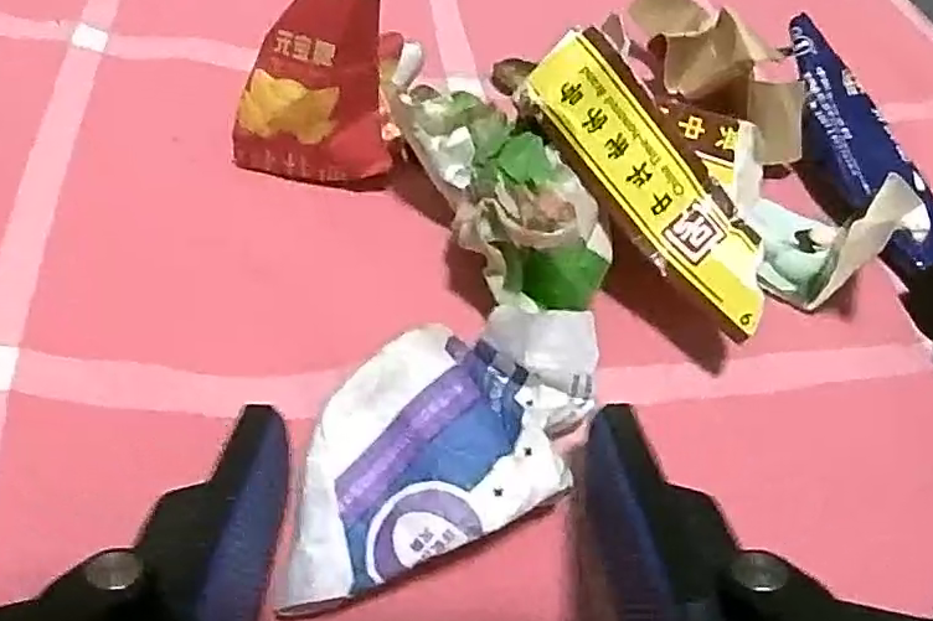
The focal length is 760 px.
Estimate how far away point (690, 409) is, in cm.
14.3
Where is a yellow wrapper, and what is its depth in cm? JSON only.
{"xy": [656, 190], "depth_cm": 14.7}
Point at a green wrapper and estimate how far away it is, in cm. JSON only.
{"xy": [526, 202], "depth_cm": 14.4}
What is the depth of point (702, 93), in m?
0.216
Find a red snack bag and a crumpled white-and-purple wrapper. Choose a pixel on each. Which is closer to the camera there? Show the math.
Red snack bag: at (315, 103), depth ~ 16.2 cm
Crumpled white-and-purple wrapper: at (439, 487), depth ~ 10.4 cm
Compare the depths: 10.4 < 16.2
Answer: crumpled white-and-purple wrapper
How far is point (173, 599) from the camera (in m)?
0.074
